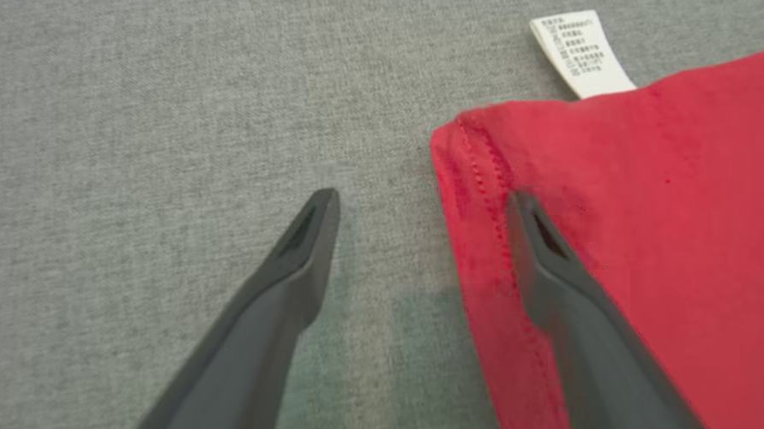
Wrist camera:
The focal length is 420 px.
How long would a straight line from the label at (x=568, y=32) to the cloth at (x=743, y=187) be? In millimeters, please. 70 mm
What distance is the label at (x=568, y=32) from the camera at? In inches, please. 5 in
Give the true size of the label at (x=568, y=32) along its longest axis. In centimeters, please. 3 cm
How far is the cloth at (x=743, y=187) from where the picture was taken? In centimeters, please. 12 cm
